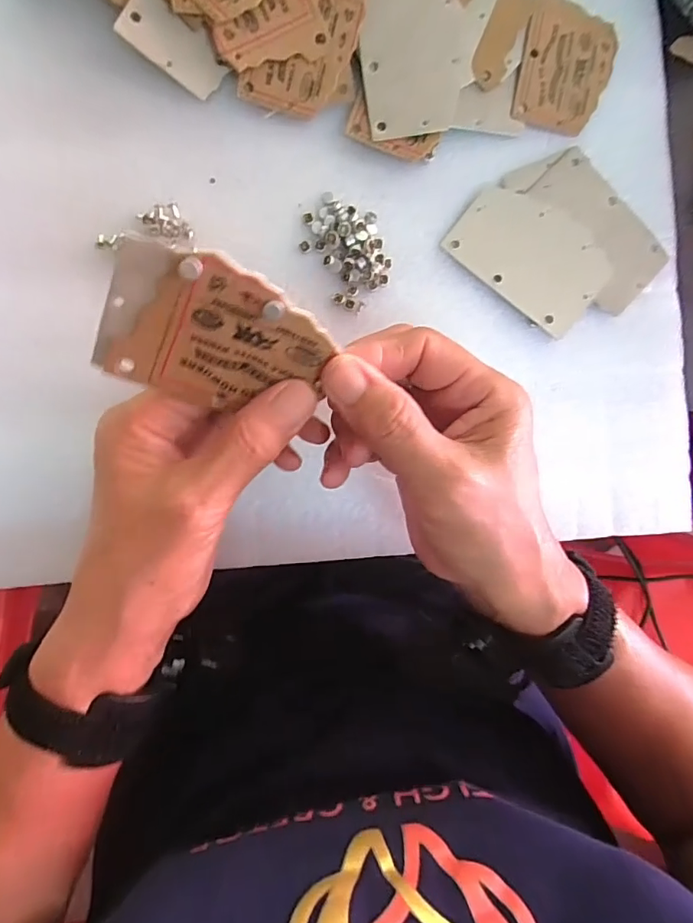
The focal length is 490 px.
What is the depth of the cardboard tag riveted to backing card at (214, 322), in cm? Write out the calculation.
Opposite edges: (110, 278), (336, 354)
Real size ~ 8.6 cm
Size in pixels = sqrt((336 - 110)**2 + (354 - 278)**2) = 238 px
Depth = focal length * real size / size in pixels = 490 * 8.6 / 238 = 17.7 cm
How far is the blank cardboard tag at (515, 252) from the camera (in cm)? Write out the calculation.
Opposite edges: (469, 204), (592, 302)
Real size ~ 8.8 cm
Size in pixels = sqrt((592 - 469)**2 + (302 - 204)**2) = 157 px
Depth = focal length * real size / size in pixels = 490 * 8.8 / 157 = 27.5 cm
